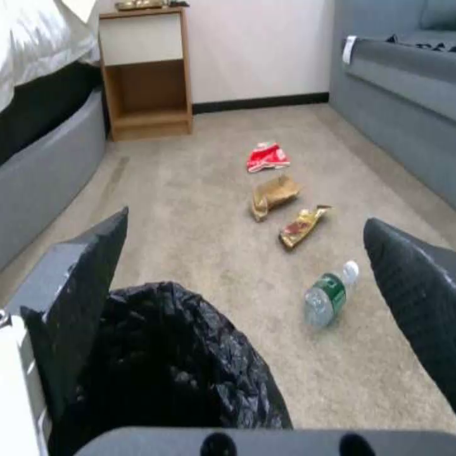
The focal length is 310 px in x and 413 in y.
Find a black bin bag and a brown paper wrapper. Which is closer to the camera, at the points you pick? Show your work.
Black bin bag: pixel (170, 365), depth ≈ 26.8 cm
Brown paper wrapper: pixel (279, 190), depth ≈ 95.1 cm
Comparison: 26.8 < 95.1
Answer: black bin bag
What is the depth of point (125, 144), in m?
1.476
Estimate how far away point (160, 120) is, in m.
1.531
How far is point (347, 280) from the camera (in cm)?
66.8
